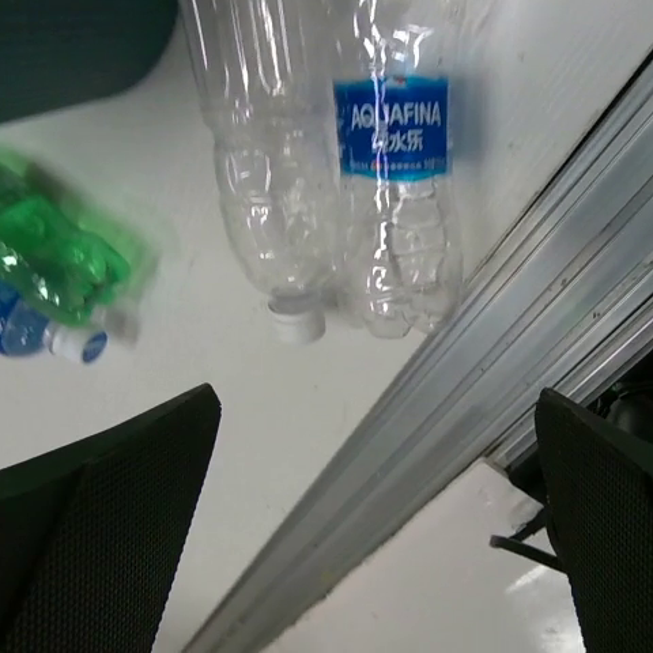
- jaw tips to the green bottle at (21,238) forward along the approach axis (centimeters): 16.5
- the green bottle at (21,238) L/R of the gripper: left
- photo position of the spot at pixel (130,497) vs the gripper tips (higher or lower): lower
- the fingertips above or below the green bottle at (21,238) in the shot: below
